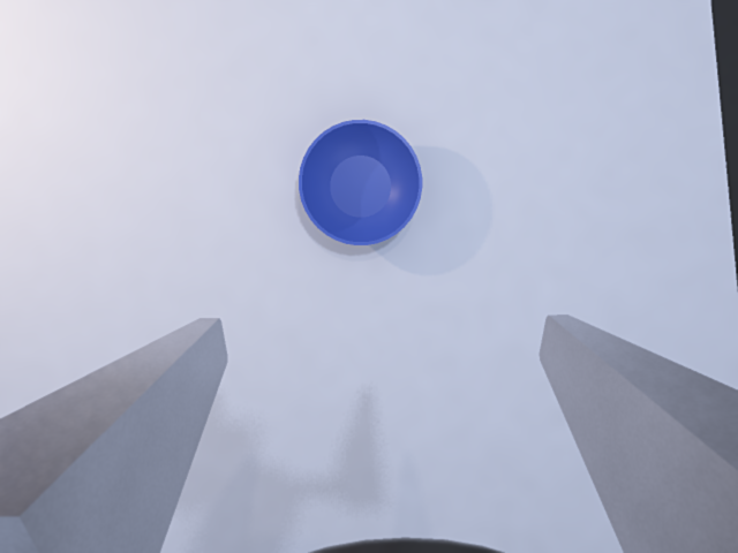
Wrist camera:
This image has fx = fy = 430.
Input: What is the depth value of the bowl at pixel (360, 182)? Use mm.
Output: 402 mm
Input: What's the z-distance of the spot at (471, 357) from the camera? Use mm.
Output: 427 mm
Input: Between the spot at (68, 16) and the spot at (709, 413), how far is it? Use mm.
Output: 522 mm
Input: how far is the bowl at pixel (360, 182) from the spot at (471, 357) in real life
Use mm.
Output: 203 mm
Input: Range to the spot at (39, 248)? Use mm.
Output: 406 mm
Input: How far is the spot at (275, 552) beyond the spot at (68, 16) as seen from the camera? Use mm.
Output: 60 mm
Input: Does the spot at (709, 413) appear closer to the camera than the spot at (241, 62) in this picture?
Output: Yes
